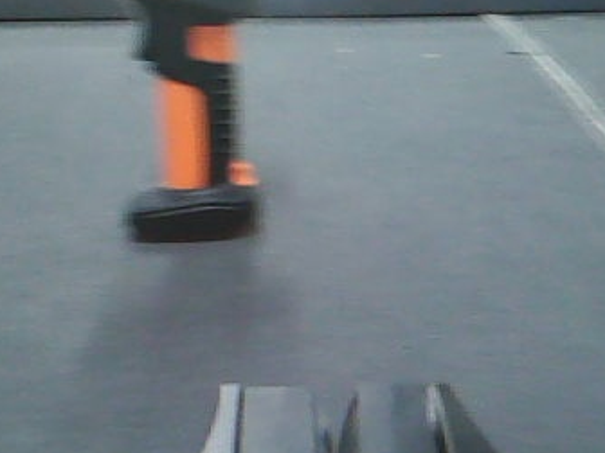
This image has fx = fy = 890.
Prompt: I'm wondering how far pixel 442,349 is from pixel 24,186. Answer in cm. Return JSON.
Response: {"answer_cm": 33.4}

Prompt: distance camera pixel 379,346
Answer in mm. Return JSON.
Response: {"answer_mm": 410}

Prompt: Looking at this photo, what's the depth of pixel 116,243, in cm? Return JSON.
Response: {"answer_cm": 51.8}

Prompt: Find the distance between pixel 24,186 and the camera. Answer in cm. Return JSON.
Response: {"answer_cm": 60.8}

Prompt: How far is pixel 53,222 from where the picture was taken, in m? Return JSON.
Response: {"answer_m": 0.550}

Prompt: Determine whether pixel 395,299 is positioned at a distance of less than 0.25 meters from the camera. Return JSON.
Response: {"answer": false}

